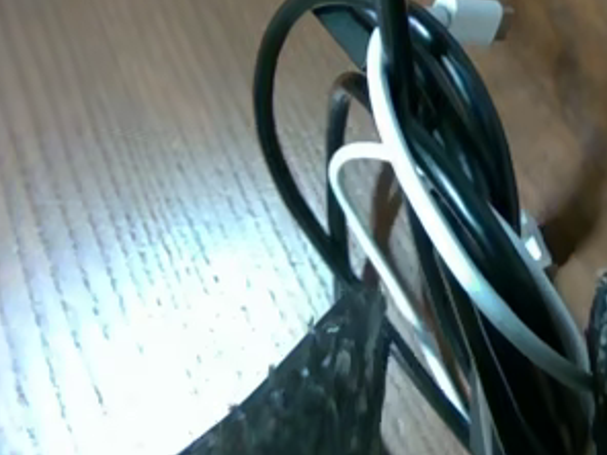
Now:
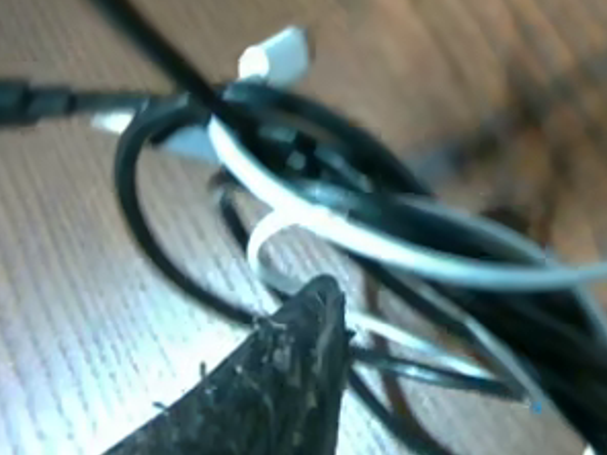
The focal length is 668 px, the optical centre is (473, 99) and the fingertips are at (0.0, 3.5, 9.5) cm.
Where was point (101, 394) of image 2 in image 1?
[130, 272]
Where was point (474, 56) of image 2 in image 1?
out of view
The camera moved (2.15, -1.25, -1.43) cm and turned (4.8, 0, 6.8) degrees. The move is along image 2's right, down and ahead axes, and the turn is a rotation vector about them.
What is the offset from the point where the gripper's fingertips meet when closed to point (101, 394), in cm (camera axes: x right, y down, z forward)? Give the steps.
Match in image 1: (130, 272)
Lens distortion: small
With the camera's turn undone = (130, 272) rotated by (-4.8, 0, -6.8) degrees = (147, 374)
Shift in x = 147 - 101 = 46 px
Pixels from centre = 147 - 473 = -326 px
Depth = (focal length * move right - pixels from centre * move ahead) / shift = (668 * 2.15 - (-326) * (-1.43)) / 46 = (1436.2 - 466.18) / 46 = 970.02 / 46 = 21.1 cm
Right of the camera ~ -11.9 cm
Down from the camera ~ 9.5 cm
From the fingertips = (right, down, depth) - fingertips = (-11.9, 9.5, 21.1) - (0.0, 3.5, 9.5) = (-11.9, 6.0, 11.6) cm
Is that point where the fingertips would close? no
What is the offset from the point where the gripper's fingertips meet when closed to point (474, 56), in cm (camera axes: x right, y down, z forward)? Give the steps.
Match in image 1: out of view, so can't triangulate
Depth by eye ~ 21.9 cm
Right of the camera = (x - centre x) * depth / focal length = (474 - 473) * 21.9 / 668 = 0.0 cm
Down from the camera = (y - centre y) * depth / focal length = (56 - 99) * 21.9 / 668 = -1.4 cm
From the fingertips = (right, down, depth) - fingertips = (0.0, -1.4, 21.9) - (0.0, 3.5, 9.5) = (0.0, -4.9, 12.4) cm
Is that point where the fingertips would close? no
